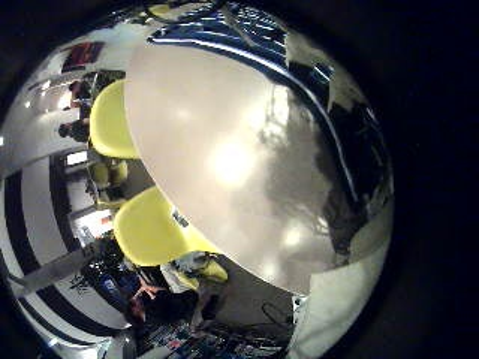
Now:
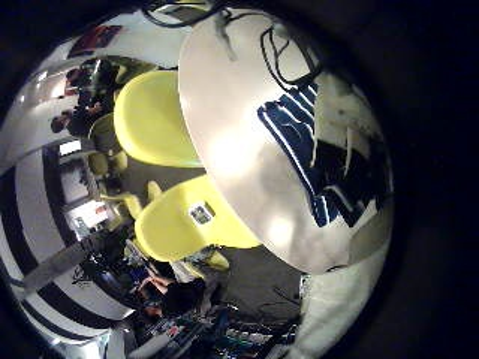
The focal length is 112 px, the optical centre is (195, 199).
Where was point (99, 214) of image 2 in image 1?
[105, 224]
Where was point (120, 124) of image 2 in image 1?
[91, 126]
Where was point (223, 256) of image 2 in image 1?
[221, 267]
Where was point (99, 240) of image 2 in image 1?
[100, 247]
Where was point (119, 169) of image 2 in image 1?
[120, 179]
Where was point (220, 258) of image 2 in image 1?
[218, 268]
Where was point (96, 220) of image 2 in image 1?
[102, 230]
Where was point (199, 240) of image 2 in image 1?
[182, 243]
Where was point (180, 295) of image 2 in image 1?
[167, 305]
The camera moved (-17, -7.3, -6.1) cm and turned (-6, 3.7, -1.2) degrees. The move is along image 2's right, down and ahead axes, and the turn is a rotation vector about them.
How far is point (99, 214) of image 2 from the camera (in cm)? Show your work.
In image 1: (105, 224)
Lens distortion: too large to triangulate
Depth by eye ~ 480.8 cm
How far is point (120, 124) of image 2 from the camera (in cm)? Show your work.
In image 1: (91, 126)
Lens distortion: too large to triangulate
Depth by eye ~ 28.4 cm
